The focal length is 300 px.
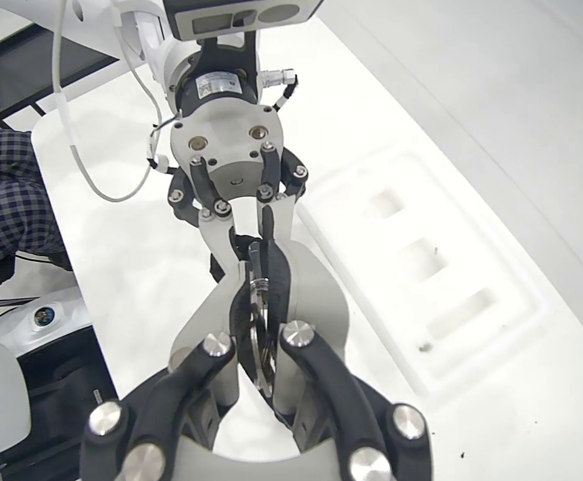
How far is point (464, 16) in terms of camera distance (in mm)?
1493

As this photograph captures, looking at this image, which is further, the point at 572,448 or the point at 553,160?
the point at 553,160

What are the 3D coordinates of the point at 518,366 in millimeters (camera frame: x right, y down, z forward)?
(303, 167, 391)

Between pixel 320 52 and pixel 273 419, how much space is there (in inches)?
24.39

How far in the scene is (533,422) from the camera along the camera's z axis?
36.7 centimetres

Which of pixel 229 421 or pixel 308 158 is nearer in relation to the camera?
pixel 229 421

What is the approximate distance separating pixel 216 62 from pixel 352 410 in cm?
22.4

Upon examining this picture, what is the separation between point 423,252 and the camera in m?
0.416

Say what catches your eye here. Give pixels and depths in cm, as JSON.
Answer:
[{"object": "white foam tray", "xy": [441, 295], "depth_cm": 39.5}]

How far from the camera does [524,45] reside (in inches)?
56.37

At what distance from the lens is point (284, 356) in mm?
81

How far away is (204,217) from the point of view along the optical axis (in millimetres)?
176

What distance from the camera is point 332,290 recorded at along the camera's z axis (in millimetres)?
98

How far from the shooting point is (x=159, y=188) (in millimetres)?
472

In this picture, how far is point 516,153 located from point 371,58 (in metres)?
0.738

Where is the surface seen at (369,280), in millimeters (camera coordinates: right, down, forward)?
(100, 53, 396)

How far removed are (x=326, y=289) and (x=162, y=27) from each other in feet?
0.839

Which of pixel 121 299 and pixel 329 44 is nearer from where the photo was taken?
pixel 121 299
